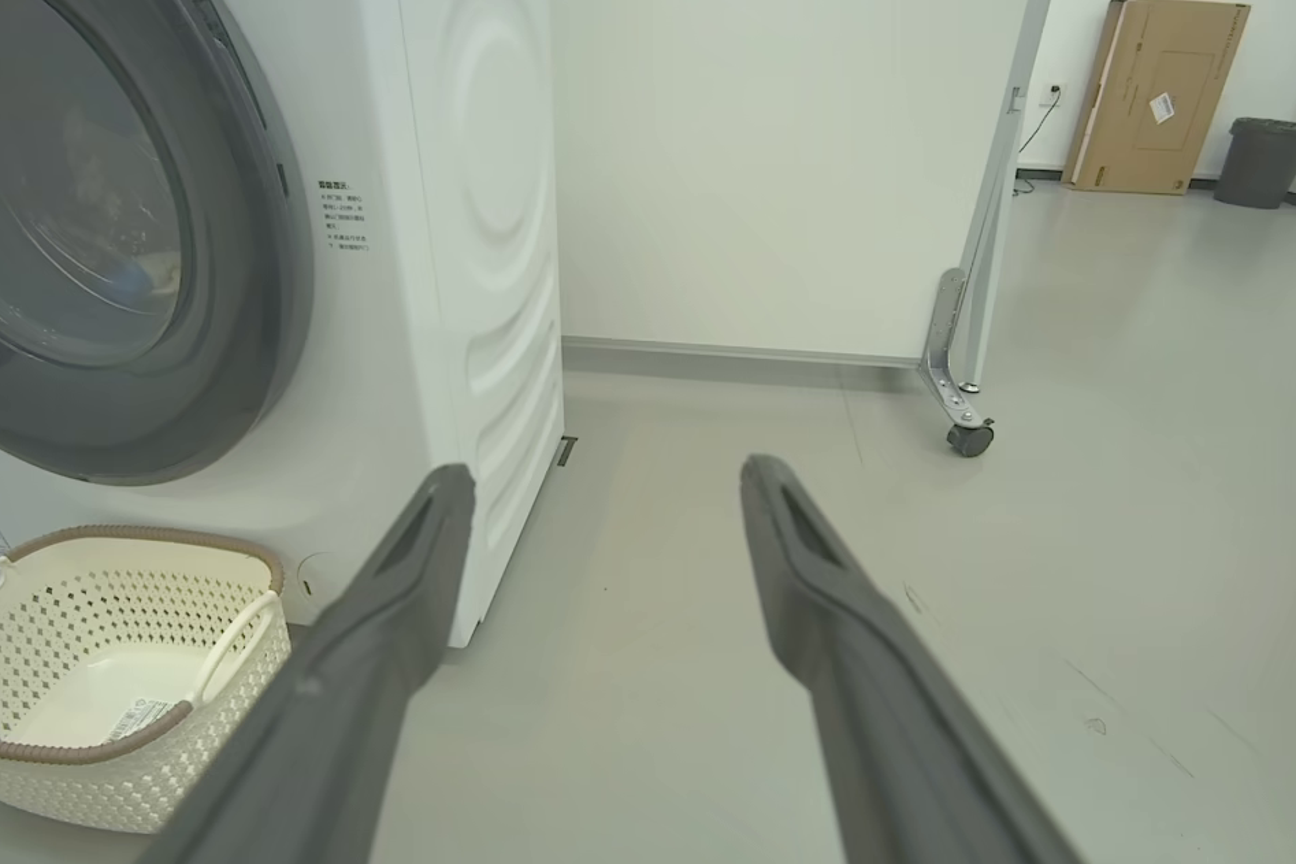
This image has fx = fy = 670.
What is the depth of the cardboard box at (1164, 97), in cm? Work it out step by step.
Physical size ≈ 54.5 cm
Endpoints: (1090, 76), (1214, 111)
Size in the image = √((1214 - 1090)² + (111 - 76)²) = 129 px
Distance from the camera = focal length × physical size / size in the image = 670 × 54.5 / 129 = 283.1 cm
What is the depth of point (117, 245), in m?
0.59
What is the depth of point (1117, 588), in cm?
76.9
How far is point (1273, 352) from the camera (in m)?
1.34
